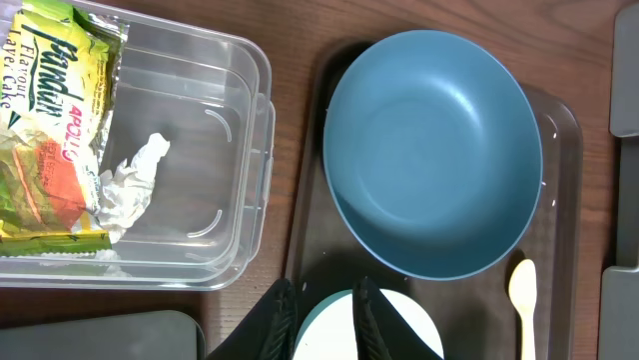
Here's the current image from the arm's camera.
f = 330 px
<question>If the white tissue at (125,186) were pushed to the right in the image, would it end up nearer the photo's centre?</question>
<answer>yes</answer>
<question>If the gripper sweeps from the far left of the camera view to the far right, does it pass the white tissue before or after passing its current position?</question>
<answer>before</answer>
